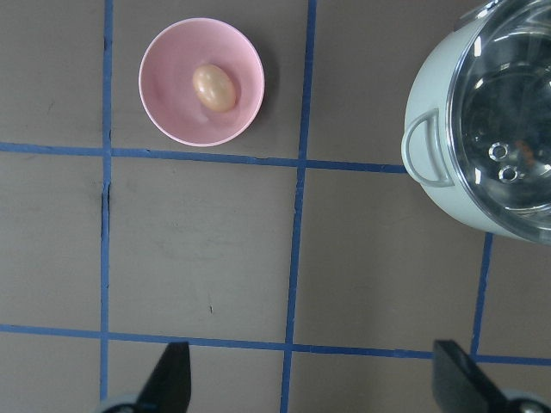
To be level with the pot near (439, 113), the gripper must still advance 21.0 cm.
In tool coordinates, the vertical delta from the gripper's pointing axis to the egg near (213, 86) is 16.5 cm up.
Along the tool axis, the egg near (213, 86) sits beyond the tool tip by 31.9 cm.
The gripper-frame vertical offset from the gripper line to the pot near (439, 113) comes out to 12.1 cm up.
